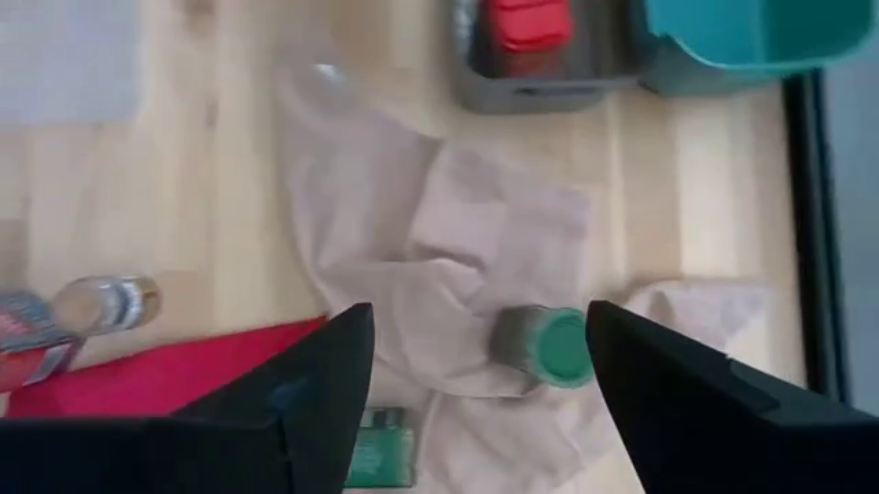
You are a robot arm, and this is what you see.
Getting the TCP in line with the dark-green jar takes 4.8cm right and 8.5cm down.
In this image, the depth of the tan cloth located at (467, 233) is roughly 34.5cm.
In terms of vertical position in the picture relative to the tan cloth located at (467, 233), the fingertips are further down.
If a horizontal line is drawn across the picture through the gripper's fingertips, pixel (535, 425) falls below it.
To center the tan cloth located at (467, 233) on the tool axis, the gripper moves 1.2cm right and 5.6cm down.
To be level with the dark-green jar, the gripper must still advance 12.2cm.
